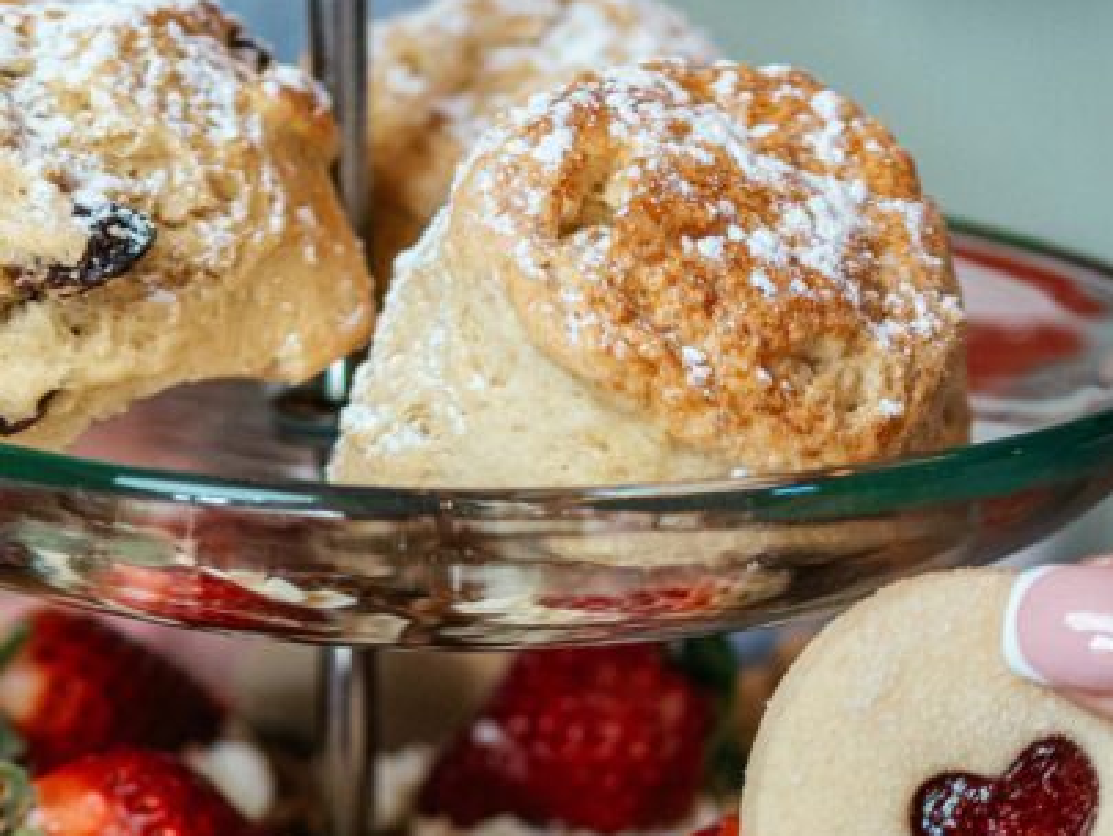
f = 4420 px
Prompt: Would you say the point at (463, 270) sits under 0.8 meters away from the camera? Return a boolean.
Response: true

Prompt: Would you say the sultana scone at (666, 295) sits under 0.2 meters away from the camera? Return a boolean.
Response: false

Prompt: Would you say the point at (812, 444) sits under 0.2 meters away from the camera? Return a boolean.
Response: false

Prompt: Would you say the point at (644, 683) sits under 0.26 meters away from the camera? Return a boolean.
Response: false

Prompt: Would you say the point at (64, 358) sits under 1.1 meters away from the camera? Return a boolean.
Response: true

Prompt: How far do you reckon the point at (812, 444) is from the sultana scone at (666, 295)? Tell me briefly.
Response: The distance from the point at (812, 444) to the sultana scone at (666, 295) is 2.2 centimeters.

